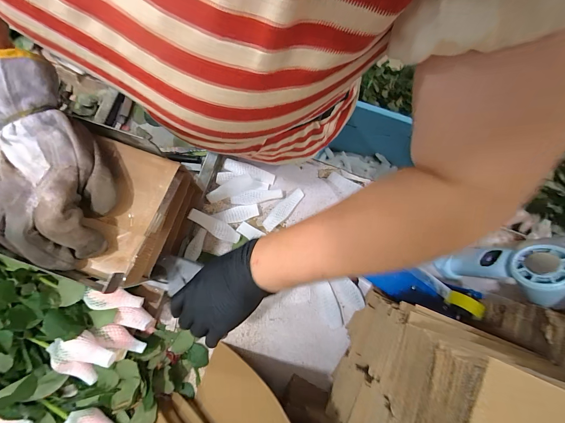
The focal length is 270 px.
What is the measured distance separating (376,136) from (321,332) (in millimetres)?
1162

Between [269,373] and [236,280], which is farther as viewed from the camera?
[269,373]

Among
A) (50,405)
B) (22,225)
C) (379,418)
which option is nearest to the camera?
(22,225)

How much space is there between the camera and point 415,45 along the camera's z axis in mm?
145

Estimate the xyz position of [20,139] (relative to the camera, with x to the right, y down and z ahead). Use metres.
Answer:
(-0.246, -0.068, 0.256)

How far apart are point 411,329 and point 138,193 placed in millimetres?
317

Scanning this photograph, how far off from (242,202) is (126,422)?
371 millimetres

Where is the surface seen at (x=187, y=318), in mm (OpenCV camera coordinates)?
(-108, 122, 311)

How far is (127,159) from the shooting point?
31.3 centimetres

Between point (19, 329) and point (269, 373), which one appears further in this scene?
point (269, 373)

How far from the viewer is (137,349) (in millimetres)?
392

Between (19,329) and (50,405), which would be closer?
(19,329)

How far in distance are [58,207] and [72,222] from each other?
0.054 ft

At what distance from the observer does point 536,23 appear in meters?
0.113

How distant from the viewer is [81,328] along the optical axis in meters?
0.359

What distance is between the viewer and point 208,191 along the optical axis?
0.461m

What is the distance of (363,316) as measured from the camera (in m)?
0.415

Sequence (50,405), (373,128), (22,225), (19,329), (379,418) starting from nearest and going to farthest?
(22,225)
(379,418)
(19,329)
(50,405)
(373,128)

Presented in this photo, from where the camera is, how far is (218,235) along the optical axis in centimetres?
44.5

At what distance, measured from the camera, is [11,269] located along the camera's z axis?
1.148 ft

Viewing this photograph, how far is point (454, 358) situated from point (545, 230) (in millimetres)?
1022

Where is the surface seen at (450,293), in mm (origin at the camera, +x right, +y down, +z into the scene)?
(223, 109, 363)

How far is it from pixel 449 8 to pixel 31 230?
344 mm
